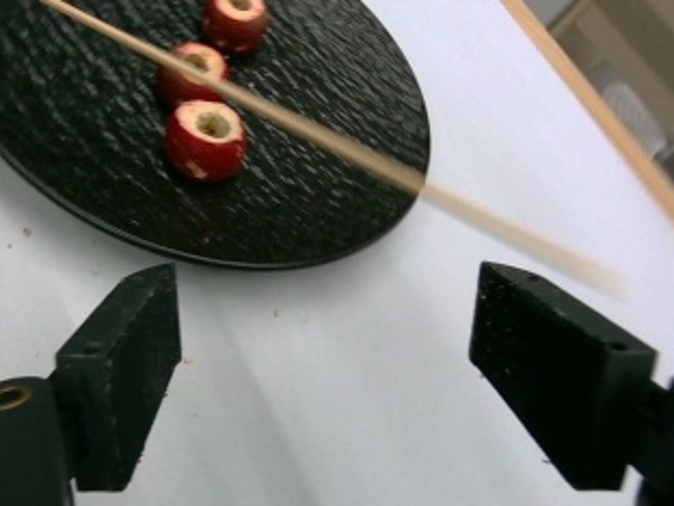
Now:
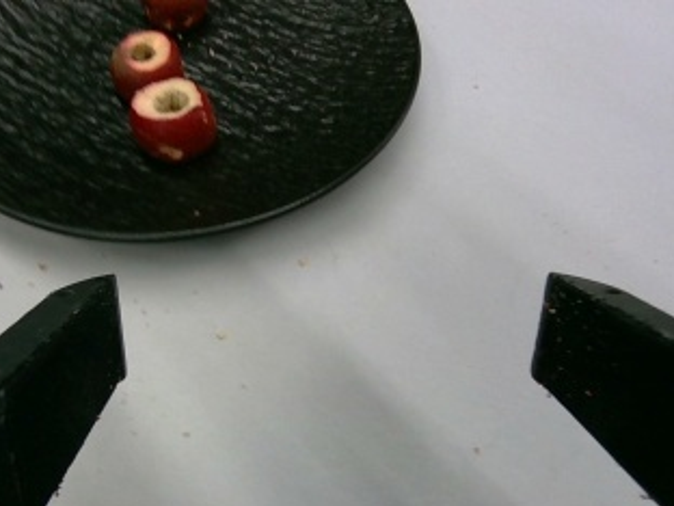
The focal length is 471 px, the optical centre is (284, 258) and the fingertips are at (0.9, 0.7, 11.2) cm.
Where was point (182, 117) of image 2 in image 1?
[220, 145]
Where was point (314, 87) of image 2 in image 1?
[332, 157]
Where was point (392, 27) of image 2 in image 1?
[411, 132]
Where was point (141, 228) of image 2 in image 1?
[151, 235]
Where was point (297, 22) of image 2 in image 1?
[332, 90]
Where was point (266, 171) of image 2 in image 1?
[274, 221]
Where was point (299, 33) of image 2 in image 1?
[331, 101]
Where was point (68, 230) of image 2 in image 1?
[79, 212]
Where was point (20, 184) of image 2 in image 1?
[38, 144]
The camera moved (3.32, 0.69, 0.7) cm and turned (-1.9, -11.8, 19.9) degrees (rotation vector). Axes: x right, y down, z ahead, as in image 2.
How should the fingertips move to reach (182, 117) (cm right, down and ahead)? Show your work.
Same point in image 1: (220, 145)
Lens distortion: small
Corrected for the turn = (220, 145) rotated by (1.9, 11.8, -19.9) degrees = (278, 142)
Disparity in x = 278 − 182 = 96 px
Pixels from centre = 278 − 284 = -6 px
Depth = (focal length × move right − pixels from centre × move ahead) / disparity = (471 × 3.32 − (-6) × 0.7) / 96 = (1563.72 − (-4.2)) / 96 = 1567.92 / 96 = 16.3 cm
Right of the camera = (x − centre x) × depth / focal length = (182 − 284) × 16.3 / 471 = -3.5 cm
Down from the camera = (y − centre y) × depth / focal length = (117 − 258) × 16.3 / 471 = -4.9 cm
From the fingertips = (right, down, depth) − fingertips = (-3.5, -4.9, 16.3) − (0.9, 0.7, 11.2) = (-4.4, -5.6, 5.1) cm
If I closed now, would that point be between the fingertips? no
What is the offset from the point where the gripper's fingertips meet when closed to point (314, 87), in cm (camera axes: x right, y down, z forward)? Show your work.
Same point in image 1: (332, 157)
Lens distortion: small
Corrected for the turn = (332, 157) rotated by (1.9, 11.8, -19.9) degrees = (390, 109)
Disparity in x = 390 − 314 = 76 px
Pixels from centre = 390 − 284 = 106 px
Depth = (focal length × move right − pixels from centre × move ahead) / disparity = (471 × 3.32 − 106 × 0.7) / 76 = (1563.72 − 74.2) / 76 = 1489.52 / 76 = 19.6 cm
Right of the camera = (x − centre x) × depth / focal length = (314 − 284) × 19.6 / 471 = 1.2 cm
Down from the camera = (y − centre y) × depth / focal length = (87 − 258) × 19.6 / 471 = -7.1 cm
From the fingertips = (right, down, depth) − fingertips = (1.2, -7.1, 19.6) − (0.9, 0.7, 11.2) = (0.3, -7.8, 8.4) cm
If I closed now, would that point be between the fingertips? no
